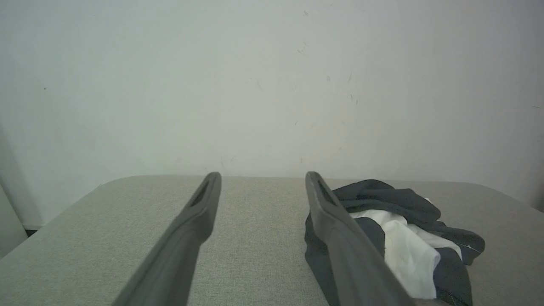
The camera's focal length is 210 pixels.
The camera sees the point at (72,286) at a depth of 24 cm.
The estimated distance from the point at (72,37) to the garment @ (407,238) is 87 cm.
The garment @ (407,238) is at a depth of 23 cm.
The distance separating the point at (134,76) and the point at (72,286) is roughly 53 cm.
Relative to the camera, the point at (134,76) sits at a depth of 58 cm.
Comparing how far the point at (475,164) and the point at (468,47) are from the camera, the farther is the point at (475,164).
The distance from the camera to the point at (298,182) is 51 cm.
